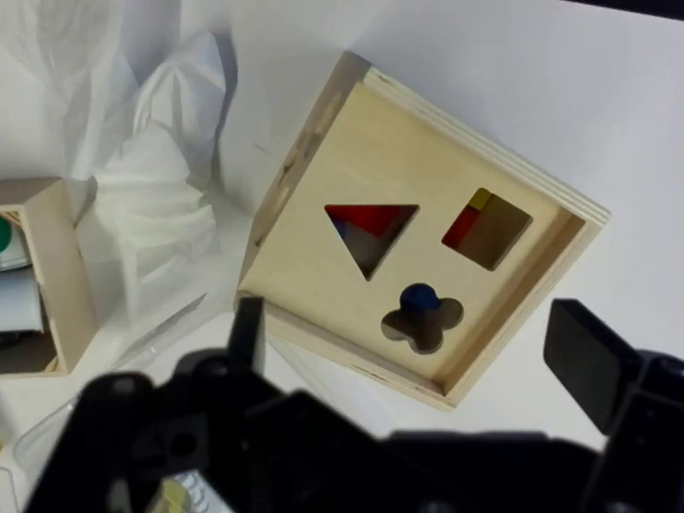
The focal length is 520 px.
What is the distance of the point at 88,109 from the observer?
306mm

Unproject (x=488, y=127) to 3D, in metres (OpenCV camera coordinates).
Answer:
(0.105, -0.093, 0.388)

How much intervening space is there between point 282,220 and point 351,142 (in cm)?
5.2

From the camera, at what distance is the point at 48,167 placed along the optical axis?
0.374 m

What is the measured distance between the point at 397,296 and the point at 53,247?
244 millimetres

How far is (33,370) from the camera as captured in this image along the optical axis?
1.219 feet

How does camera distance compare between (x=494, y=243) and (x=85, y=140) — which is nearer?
(x=494, y=243)

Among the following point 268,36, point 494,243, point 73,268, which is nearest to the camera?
point 494,243

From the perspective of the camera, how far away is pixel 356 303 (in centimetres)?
28.6

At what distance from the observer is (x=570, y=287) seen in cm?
45.0

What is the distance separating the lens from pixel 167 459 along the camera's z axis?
11.2 centimetres

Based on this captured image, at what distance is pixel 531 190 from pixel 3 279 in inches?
13.04

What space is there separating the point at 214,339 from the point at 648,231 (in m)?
0.363

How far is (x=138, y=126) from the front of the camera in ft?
1.112

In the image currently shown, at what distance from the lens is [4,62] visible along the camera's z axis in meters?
0.342

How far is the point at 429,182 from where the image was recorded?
0.859ft

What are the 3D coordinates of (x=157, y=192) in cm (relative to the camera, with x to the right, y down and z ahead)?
(-13.0, -4.5, 35.9)

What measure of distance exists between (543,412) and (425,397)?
0.255m

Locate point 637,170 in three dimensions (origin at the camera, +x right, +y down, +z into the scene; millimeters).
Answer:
(222, -65, 411)

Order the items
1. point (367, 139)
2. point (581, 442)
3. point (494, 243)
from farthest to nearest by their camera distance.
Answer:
1. point (581, 442)
2. point (494, 243)
3. point (367, 139)

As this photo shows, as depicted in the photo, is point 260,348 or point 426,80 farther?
point 426,80

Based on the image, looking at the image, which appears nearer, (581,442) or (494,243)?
(494,243)

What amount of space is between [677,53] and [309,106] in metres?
0.256
